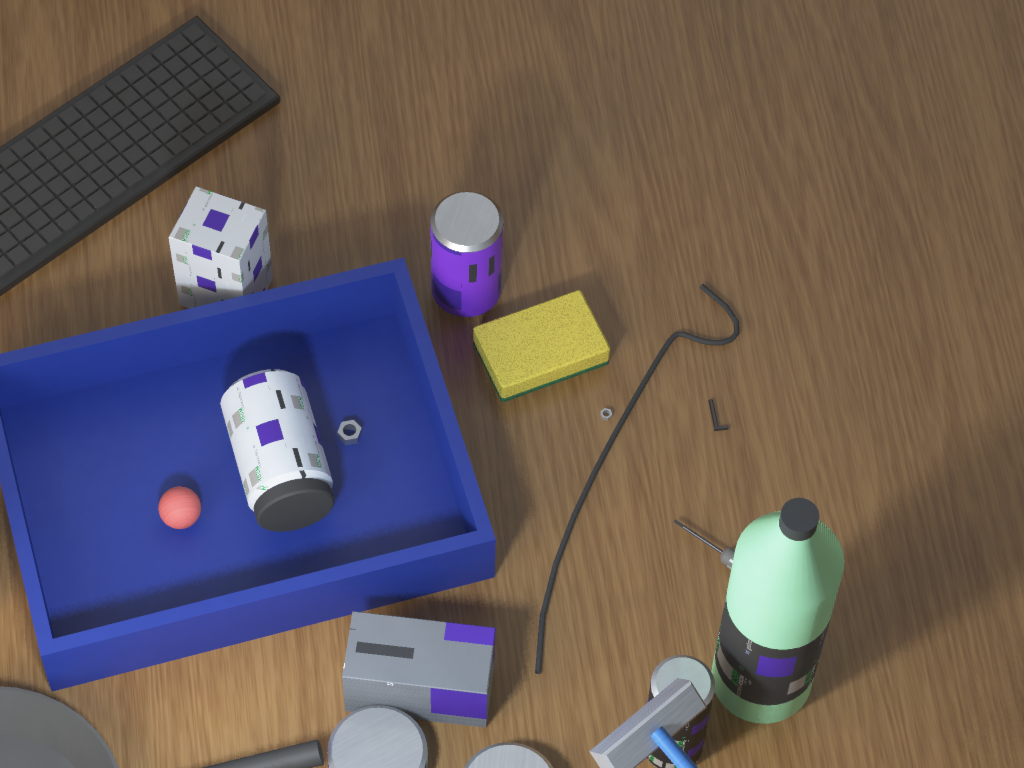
> Is the camera more than 3 m away from the ball at (179, 507)? True or false?
False
> Is the camera more than 1 m away from the nut at (348, 426)? True or false?
True
> Is the camera more than 1 m away from the bottle at (776, 613)? True or false?
True
> Is the camera more than 5.3 m away from pixel (352, 466)? True or false?
False
> Is the camera more than 1.3 m away from pixel (170, 40)? True or false?
True
> Is the camera more than 1 m away from pixel (240, 523)? True or false?
True
> What depth would a depth sensor at the camera report for pixel (419, 532) in m?
2.52
> camera to pixel (67, 527) distance pls
Report lengths in m.
2.51
